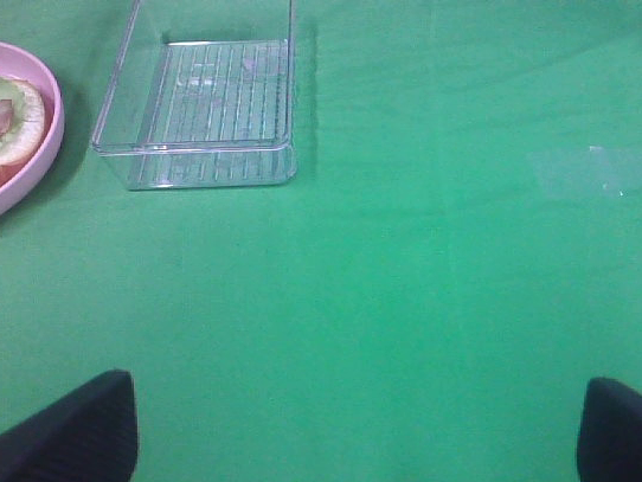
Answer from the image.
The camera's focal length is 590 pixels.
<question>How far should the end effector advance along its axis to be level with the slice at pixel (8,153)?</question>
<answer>Estimated 33 cm.</answer>
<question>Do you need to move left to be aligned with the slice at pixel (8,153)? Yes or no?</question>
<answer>Yes</answer>
